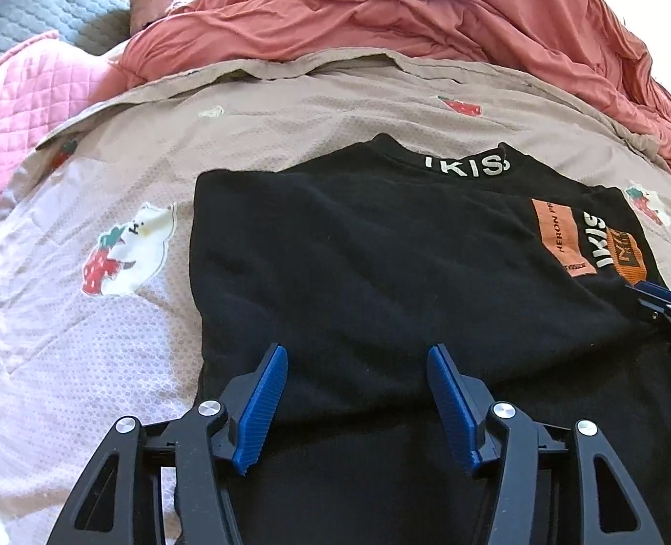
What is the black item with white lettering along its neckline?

A black shirt or sweatshirt

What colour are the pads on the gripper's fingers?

The pads are blue.

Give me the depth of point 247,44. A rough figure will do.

I'd say 36 cm.

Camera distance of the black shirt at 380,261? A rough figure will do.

14 cm, roughly.

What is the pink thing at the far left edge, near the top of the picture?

Quilted pink fabric

